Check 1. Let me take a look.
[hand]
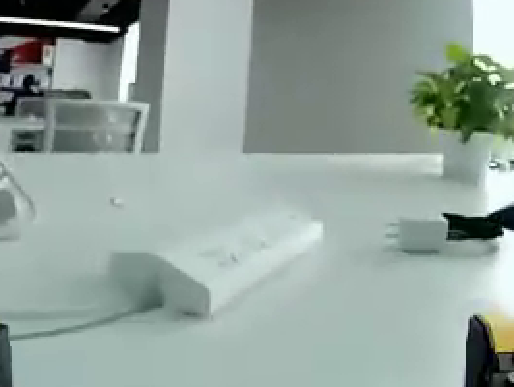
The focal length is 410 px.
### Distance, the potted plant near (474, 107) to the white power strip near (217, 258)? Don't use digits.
ninety centimetres

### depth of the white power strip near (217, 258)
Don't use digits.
twenty-nine centimetres

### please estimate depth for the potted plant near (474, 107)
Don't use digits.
ninety-three centimetres

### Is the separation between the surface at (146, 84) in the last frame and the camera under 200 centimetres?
no

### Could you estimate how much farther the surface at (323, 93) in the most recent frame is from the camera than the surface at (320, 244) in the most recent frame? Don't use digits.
two hundred eighty-six centimetres

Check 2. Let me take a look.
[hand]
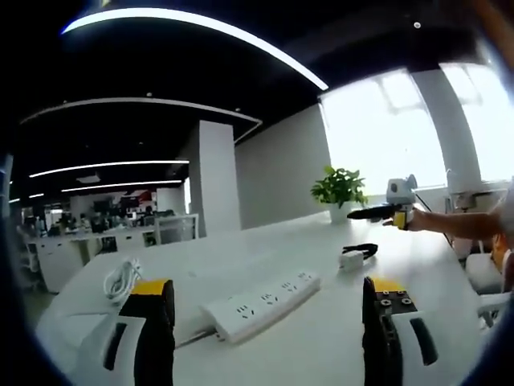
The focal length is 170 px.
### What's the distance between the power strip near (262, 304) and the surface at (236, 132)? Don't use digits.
three hundred ninety centimetres

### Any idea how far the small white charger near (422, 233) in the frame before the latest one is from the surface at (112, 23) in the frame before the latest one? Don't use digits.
five hundred thirty-six centimetres

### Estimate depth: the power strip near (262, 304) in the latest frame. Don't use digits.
twenty-one centimetres

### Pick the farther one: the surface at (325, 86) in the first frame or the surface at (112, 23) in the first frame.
the surface at (112, 23) in the first frame

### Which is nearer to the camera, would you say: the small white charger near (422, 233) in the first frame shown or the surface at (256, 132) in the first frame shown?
the small white charger near (422, 233) in the first frame shown

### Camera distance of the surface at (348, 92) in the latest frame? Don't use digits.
two hundred four centimetres

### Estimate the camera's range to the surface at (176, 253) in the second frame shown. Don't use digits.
sixty-four centimetres

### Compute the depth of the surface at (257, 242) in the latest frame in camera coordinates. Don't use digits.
seventy-five centimetres

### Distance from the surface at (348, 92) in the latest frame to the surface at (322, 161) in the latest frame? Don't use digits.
one hundred twenty-five centimetres

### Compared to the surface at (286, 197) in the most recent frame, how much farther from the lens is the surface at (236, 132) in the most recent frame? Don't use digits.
fifty-nine centimetres

